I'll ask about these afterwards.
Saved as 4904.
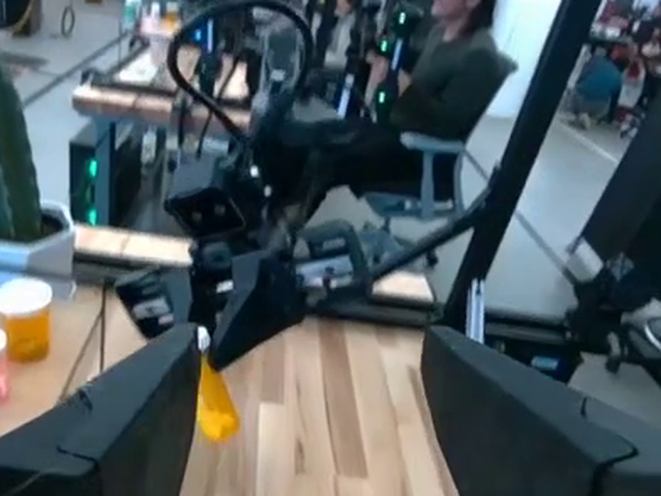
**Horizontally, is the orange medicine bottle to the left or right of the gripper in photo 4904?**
Left.

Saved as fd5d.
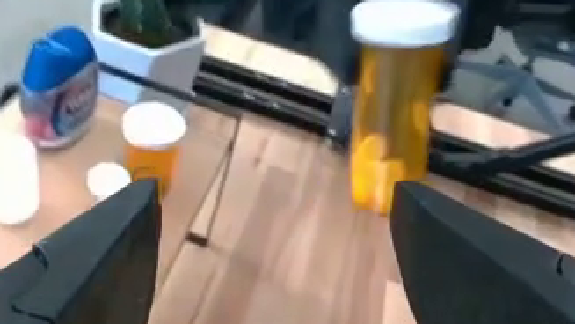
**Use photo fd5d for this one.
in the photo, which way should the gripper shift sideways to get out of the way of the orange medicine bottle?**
Left.

